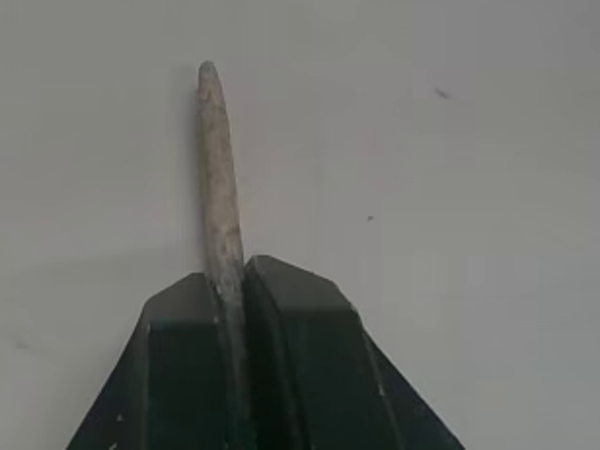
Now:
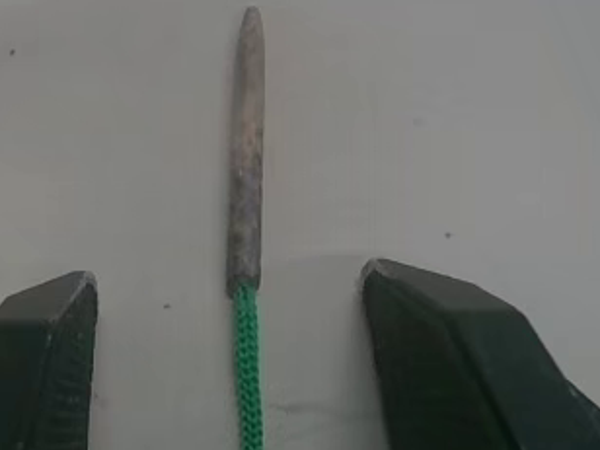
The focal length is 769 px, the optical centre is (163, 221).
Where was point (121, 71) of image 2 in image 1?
out of view
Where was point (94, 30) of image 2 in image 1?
out of view
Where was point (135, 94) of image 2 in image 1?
out of view
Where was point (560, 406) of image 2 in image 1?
on the gripper
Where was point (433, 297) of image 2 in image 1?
on the gripper
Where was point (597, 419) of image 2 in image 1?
on the gripper
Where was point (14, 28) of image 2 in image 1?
out of view
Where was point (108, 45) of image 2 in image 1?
out of view
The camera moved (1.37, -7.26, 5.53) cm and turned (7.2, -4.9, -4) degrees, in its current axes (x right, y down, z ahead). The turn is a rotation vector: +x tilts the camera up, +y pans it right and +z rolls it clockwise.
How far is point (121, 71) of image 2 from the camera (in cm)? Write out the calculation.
Same point in image 1: out of view, so can't triangulate
Depth ≈ 12.5 cm
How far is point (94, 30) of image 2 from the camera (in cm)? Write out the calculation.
Same point in image 1: out of view, so can't triangulate
Depth ≈ 13.2 cm
